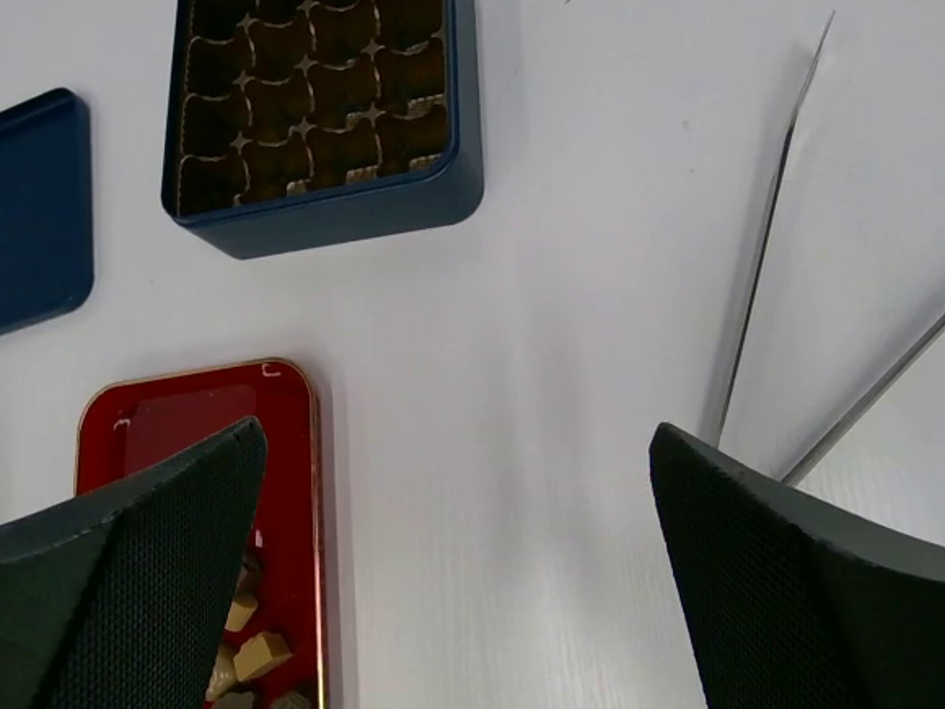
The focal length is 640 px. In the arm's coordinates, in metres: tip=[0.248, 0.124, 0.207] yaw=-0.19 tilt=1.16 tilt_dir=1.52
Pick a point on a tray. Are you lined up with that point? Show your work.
Tray: at (136, 422)
Spot straight below the gripper: (575, 492)
Error right in the image ≈ -0.280 m
Error up in the image ≈ 0.047 m
Image right, in the arm's axes = (cos(yaw), sin(yaw)) = (cos(-0.19), sin(-0.19)) = (0.982, -0.189)
Image up, in the arm's axes = (-sin(yaw), cos(yaw)) = (0.189, 0.982)
Move = error right * image right + error up * image up = -0.280 * (0.982, -0.189) + 0.047 * (0.189, 0.982) = (-0.266, 0.099) m
Target = tip + move = (0.248, 0.124) + (-0.266, 0.099) = (-0.018, 0.223) m
Length of the move = sqrt((-0.266)^2 + 0.099^2) = 0.284 m
Lined up (within 0.02 m)? 0.284 >= 0.02, so no
